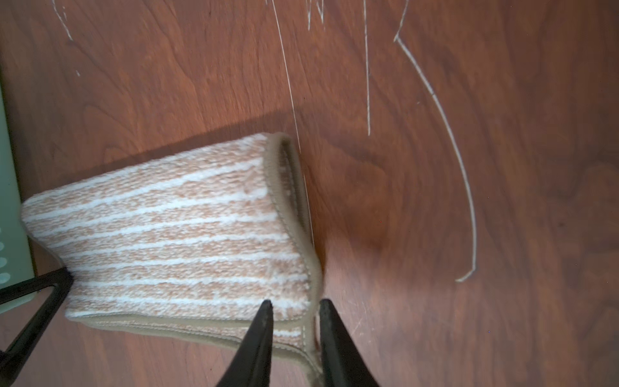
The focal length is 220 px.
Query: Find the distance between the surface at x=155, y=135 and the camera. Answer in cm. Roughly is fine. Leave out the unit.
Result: 16
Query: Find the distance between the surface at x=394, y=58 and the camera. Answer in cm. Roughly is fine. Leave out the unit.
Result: 11
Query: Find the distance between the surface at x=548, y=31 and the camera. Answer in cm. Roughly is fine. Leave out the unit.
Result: 9
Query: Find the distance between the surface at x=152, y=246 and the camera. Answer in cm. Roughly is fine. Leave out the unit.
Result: 16
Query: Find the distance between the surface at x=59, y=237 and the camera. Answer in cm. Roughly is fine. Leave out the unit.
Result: 20
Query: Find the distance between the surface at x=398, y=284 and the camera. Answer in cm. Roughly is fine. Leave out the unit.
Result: 12
